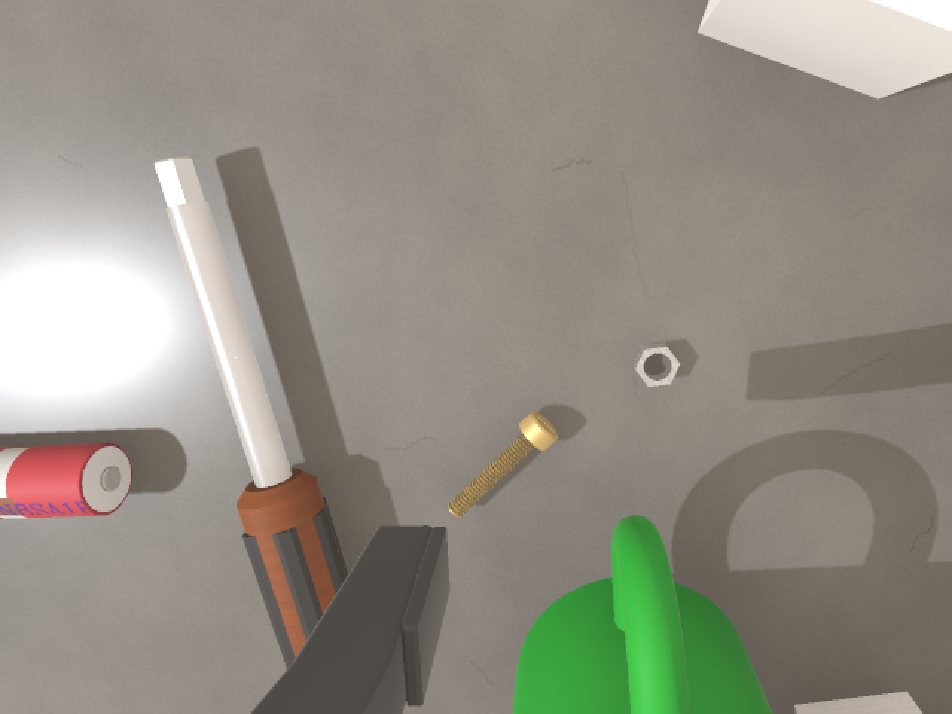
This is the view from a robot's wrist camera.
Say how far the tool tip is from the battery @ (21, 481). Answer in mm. Close to 162 millimetres.
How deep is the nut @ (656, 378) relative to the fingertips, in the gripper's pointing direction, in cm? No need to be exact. 6 centimetres or so.
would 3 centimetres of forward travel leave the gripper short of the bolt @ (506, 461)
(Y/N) Y
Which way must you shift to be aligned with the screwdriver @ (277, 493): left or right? Left for the screwdriver @ (277, 493).
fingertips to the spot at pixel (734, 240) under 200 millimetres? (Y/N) Y
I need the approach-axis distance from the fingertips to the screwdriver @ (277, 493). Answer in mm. Close to 52 millimetres.
